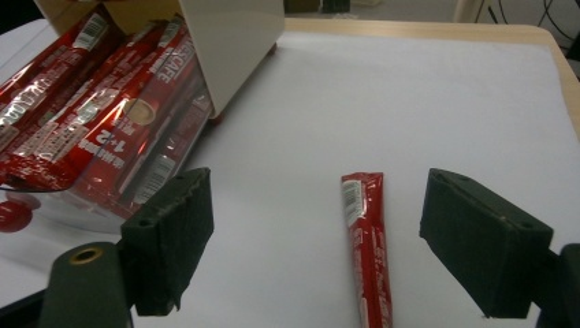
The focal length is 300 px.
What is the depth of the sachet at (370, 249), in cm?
15.5
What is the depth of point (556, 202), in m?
0.17
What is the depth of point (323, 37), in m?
0.34
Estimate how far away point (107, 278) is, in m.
0.05
